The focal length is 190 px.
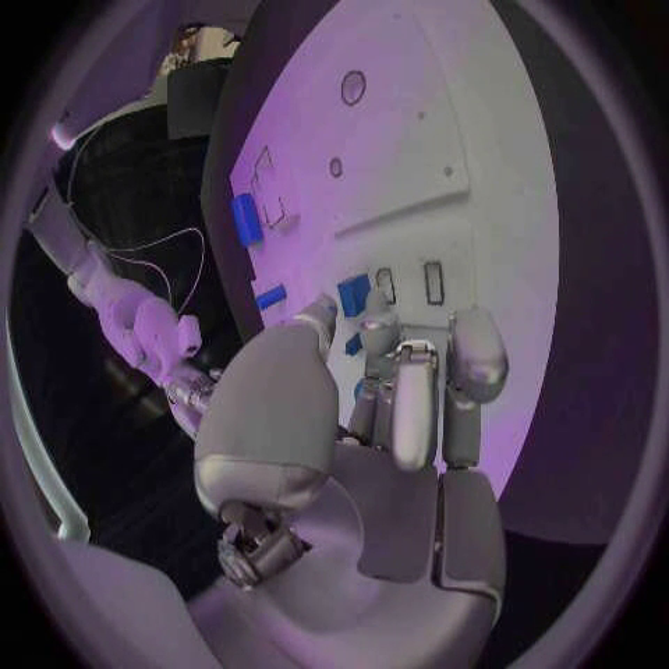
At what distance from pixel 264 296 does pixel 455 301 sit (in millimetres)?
198

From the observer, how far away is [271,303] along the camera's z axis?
222 mm

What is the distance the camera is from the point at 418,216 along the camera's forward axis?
0.11 m

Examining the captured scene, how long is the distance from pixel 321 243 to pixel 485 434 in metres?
0.20

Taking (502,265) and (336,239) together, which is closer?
(502,265)

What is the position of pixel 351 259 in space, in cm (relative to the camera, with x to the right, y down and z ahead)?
(1.2, -5.0, 15.4)

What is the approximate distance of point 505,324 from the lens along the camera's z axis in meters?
0.09

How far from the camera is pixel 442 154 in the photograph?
7.7cm

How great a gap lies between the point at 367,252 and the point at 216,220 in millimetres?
411

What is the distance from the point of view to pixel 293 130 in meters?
0.14

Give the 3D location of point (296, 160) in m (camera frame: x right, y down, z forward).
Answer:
(-0.039, -0.130, 0.147)

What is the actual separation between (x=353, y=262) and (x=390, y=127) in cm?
8.8

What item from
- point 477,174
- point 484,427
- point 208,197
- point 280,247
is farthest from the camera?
point 208,197

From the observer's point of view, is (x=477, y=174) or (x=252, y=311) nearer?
(x=477, y=174)

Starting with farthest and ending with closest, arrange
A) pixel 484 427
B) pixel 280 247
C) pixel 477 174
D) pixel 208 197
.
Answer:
1. pixel 208 197
2. pixel 280 247
3. pixel 484 427
4. pixel 477 174

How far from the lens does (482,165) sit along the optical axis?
0.227 feet

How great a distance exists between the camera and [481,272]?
0.09 m

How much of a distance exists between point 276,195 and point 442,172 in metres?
0.16

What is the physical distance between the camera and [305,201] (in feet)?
0.54

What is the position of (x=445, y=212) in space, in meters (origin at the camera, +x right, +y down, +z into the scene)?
(0.065, -0.059, 0.095)

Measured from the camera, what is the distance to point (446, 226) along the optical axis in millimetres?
96

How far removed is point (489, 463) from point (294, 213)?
27.5 cm

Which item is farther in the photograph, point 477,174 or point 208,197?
point 208,197
